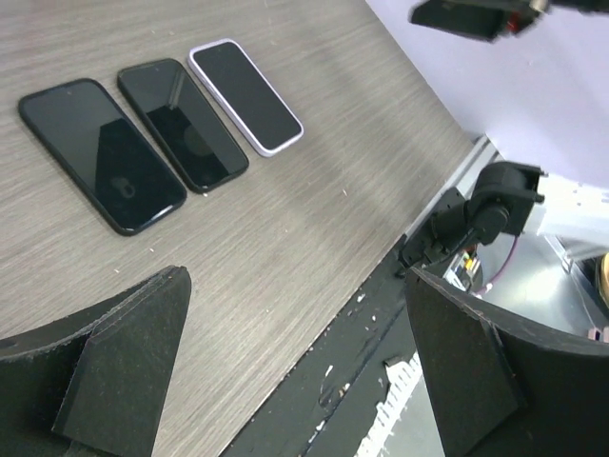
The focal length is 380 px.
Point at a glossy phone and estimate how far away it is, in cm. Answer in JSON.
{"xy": [74, 118], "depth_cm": 32.9}
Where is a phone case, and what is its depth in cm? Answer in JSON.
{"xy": [261, 149], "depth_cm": 43.2}
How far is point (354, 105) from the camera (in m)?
0.559
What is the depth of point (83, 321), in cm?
8.8
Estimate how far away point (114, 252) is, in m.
0.319
